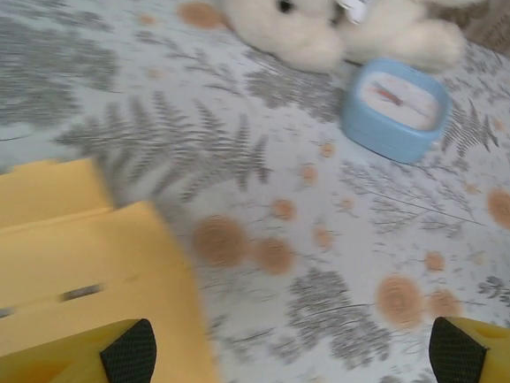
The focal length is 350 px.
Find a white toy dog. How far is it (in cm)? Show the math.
Position in the image: (305, 30)
Edges: (238, 34), (461, 34)
Apparent size = 461 - 238 = 223 px
Actual size: about 21.4 cm
Distance = focal length * actual size / apparent size = 350 * 21.4 / 223 = 33.6 cm
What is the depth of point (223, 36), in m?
0.338
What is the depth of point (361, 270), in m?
0.272
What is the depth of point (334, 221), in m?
0.284
